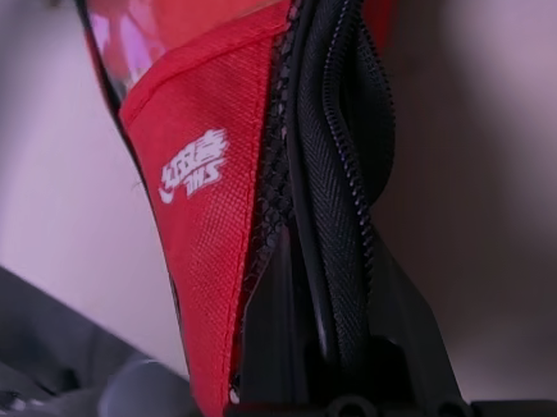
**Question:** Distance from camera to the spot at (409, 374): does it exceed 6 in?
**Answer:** No.

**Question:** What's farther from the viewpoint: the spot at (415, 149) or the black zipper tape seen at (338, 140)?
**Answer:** spot at (415, 149)

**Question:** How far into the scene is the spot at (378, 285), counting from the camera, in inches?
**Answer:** 3.9

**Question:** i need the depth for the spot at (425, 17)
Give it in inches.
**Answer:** 6.2

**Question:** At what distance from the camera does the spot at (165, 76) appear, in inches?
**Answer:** 5.9

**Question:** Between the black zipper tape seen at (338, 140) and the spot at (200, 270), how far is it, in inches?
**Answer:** 2.4

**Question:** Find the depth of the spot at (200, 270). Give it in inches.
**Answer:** 5.6

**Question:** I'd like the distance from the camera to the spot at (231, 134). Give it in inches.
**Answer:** 5.3

